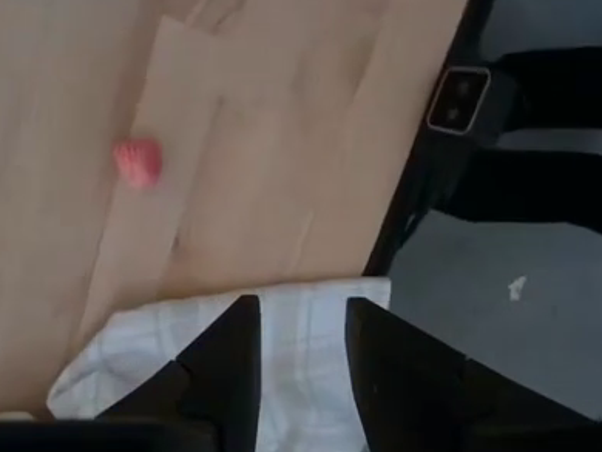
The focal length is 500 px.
- fingers to the cloth seen at (311, 434) forward along the gripper's axis: 22.0 cm
- lateral gap from the gripper to the cloth seen at (311, 434): right by 3.1 cm
- the cloth seen at (311, 434) offset above or below gripper aim (wrist camera): down by 22.4 cm
